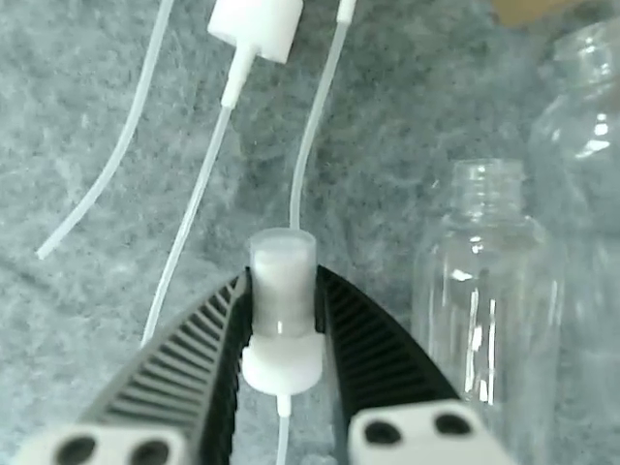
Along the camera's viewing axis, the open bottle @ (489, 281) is fourteen centimetres out.
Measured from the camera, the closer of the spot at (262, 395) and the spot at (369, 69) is the spot at (369, 69).
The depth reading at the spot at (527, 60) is thirteen centimetres.
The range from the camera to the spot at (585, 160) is fourteen centimetres.
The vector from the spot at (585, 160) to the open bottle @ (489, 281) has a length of five centimetres.
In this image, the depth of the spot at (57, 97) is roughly thirteen centimetres.
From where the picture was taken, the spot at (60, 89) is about thirteen centimetres away.
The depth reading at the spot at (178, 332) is ten centimetres.
